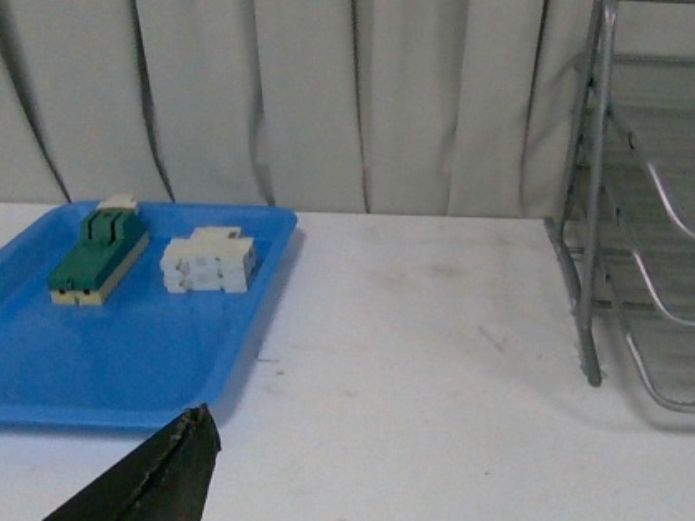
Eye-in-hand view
Suppose a bug flipped the camera feed horizontally. Would the white block seen at column 211, row 261 then show up to the left or right of the green-and-beige block seen at column 98, row 254?
=> left
Which way, left or right, should the white block seen at column 211, row 261 be pushed, as seen from the camera, to bring it to the middle of the picture?
=> right
